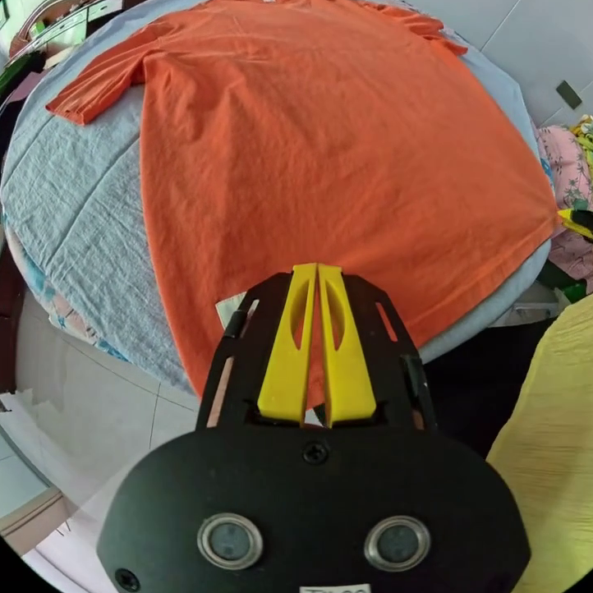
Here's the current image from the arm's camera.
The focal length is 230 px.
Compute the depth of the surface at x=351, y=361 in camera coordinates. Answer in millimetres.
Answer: 75 mm
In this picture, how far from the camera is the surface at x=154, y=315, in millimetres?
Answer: 181 mm
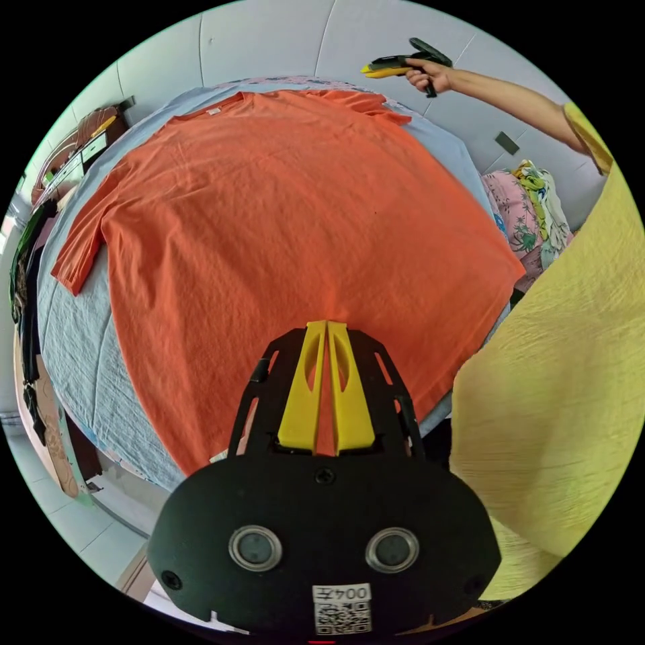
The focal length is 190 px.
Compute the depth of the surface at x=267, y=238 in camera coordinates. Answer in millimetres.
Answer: 195 mm
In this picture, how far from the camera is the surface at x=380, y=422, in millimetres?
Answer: 65 mm
